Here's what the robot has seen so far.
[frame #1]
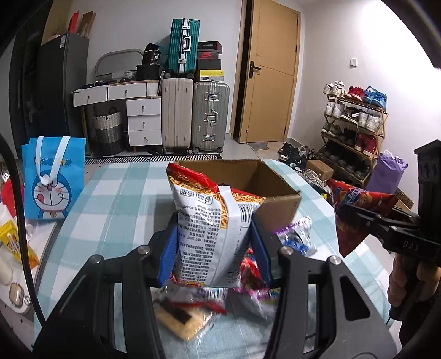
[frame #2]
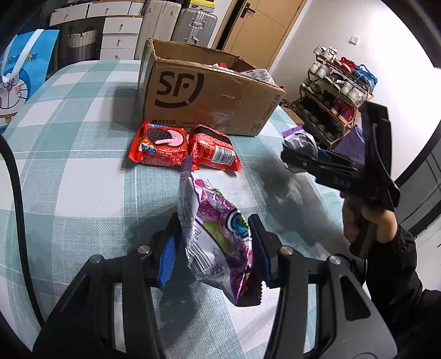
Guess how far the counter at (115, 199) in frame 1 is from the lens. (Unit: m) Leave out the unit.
0.449

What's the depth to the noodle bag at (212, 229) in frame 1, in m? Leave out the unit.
0.099

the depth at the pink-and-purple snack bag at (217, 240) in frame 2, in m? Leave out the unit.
0.107

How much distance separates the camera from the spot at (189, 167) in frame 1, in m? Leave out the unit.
0.435

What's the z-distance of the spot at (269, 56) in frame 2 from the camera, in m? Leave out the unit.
2.306

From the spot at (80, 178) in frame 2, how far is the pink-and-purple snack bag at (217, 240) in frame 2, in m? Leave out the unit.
0.192

